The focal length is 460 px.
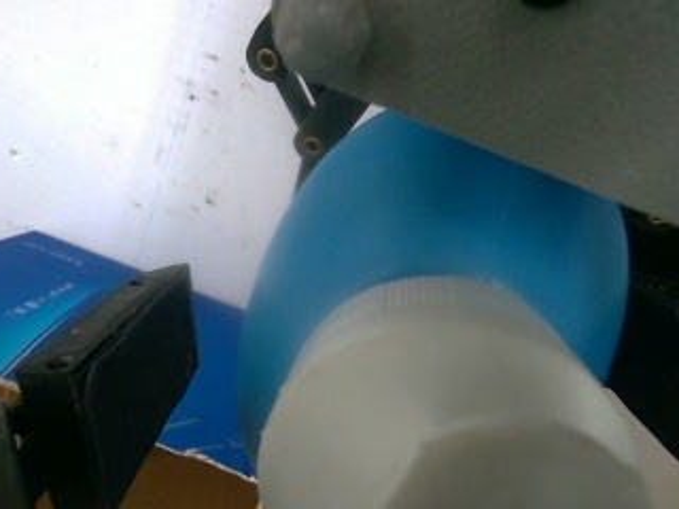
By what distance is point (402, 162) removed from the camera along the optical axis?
0.074 m

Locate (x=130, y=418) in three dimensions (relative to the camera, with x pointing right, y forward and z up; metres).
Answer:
(-0.034, 0.075, -0.027)

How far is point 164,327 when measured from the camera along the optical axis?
8.7cm

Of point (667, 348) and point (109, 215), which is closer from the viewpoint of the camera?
point (667, 348)

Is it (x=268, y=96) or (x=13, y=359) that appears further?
(x=268, y=96)

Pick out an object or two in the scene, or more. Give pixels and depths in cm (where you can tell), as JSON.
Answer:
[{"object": "big white cap", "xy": [448, 414]}, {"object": "white table", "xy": [58, 117], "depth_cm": 34.7}, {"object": "blue bottle", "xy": [448, 244], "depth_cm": 6.8}, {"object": "grey plate", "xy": [576, 96]}, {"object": "blue box", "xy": [13, 295], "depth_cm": 28.4}]

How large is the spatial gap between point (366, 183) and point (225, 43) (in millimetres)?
296

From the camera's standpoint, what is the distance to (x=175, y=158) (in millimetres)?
349

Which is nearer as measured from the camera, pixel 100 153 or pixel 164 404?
pixel 164 404

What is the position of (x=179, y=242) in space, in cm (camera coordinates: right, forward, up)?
(-12.7, 36.8, 0.9)

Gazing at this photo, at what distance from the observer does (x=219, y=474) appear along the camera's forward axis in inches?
13.15

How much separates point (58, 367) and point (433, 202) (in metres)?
0.059

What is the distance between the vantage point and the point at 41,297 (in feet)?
0.962

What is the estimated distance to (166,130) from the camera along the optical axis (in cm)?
34.4

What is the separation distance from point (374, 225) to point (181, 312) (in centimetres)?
4.8

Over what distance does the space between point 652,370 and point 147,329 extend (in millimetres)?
90

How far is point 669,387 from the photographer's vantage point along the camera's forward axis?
3.03 inches

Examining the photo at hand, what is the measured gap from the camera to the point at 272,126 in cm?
33.8
